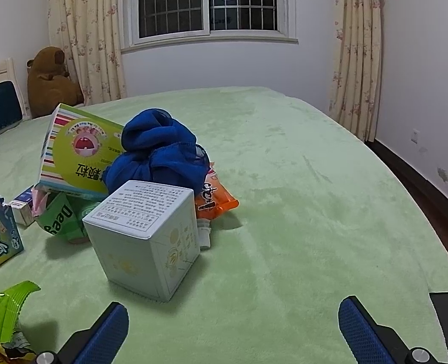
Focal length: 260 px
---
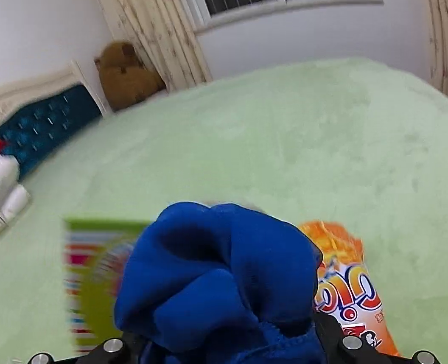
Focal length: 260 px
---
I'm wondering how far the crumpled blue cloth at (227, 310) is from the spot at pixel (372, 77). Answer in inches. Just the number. 35.4
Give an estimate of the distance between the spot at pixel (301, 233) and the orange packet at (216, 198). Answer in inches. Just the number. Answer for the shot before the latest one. 3.5
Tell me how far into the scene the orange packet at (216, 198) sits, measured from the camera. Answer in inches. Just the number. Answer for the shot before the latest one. 10.2
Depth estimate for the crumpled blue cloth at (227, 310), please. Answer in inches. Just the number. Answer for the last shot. 2.7
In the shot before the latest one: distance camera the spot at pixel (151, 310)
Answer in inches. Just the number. 6.6
